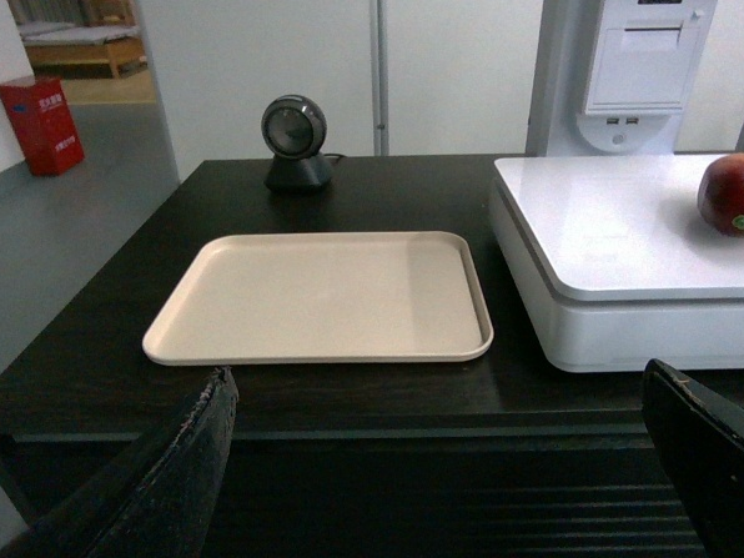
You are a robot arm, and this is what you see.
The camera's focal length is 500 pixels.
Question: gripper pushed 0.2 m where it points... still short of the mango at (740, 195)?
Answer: yes

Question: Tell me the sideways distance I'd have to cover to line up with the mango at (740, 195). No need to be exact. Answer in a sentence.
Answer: Lining my fingers up with the mango at (740, 195) takes a sideways move of 0.26 m right.

